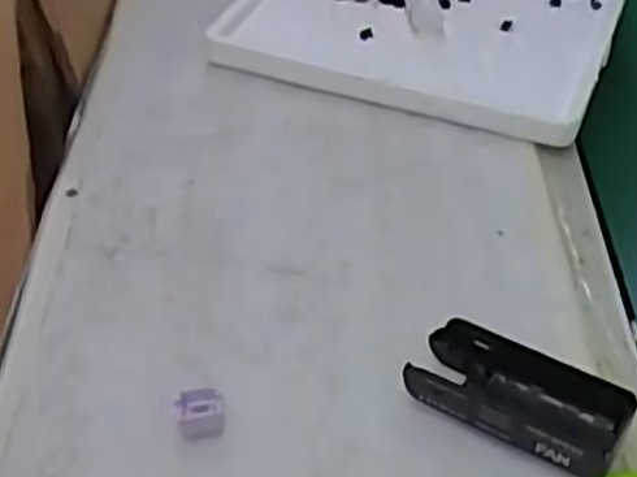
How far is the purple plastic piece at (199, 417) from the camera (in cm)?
44.1
